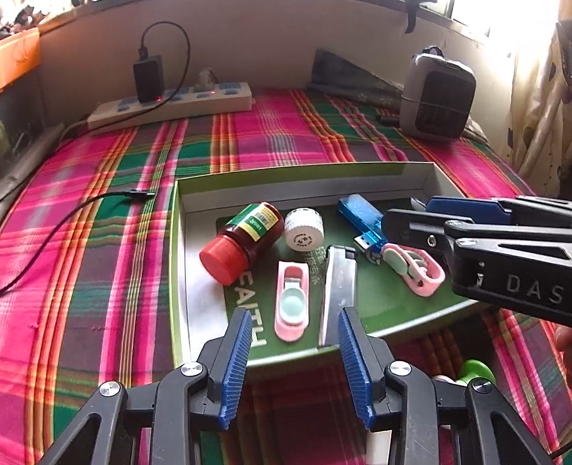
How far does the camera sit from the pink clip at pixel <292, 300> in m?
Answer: 0.151 m
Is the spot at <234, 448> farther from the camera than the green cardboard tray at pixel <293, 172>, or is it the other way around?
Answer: the green cardboard tray at pixel <293, 172>
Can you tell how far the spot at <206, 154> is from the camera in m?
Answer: 0.286 m
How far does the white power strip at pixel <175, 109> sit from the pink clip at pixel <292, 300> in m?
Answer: 0.335 m
